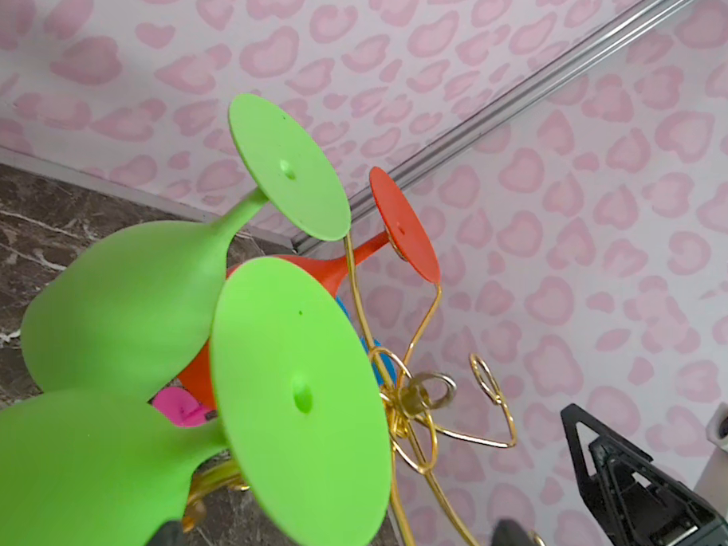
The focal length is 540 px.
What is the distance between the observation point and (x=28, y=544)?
0.516 feet

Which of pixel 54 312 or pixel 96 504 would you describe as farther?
pixel 54 312

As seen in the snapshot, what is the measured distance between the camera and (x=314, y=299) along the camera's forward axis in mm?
168

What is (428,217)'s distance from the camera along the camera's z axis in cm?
95.8

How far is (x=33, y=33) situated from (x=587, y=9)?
71.2 centimetres

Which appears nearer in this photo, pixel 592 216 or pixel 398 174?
pixel 592 216

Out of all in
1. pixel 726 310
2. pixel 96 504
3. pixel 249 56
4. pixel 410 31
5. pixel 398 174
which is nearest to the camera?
pixel 96 504

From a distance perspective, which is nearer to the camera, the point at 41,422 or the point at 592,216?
the point at 41,422

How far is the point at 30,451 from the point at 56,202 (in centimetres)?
45.7

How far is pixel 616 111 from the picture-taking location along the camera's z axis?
0.840 meters

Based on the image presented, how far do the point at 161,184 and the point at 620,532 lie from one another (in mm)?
623

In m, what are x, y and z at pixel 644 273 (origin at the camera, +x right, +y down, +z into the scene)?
(0.409, -0.002, 0.810)

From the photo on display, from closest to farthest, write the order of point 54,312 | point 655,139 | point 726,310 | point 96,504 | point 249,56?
point 96,504 → point 54,312 → point 249,56 → point 726,310 → point 655,139

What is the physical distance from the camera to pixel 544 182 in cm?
87.9

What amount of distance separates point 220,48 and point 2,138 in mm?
241

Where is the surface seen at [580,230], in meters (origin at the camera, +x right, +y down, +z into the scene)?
(0.334, -0.064, 0.851)

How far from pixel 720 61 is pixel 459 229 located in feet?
1.428

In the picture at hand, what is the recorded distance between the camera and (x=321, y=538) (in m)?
0.125

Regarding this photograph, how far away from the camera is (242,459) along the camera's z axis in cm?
11.3

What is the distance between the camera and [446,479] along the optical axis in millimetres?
902

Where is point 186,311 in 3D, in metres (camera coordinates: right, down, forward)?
(-0.089, 0.017, 0.265)

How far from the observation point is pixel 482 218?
0.917 metres
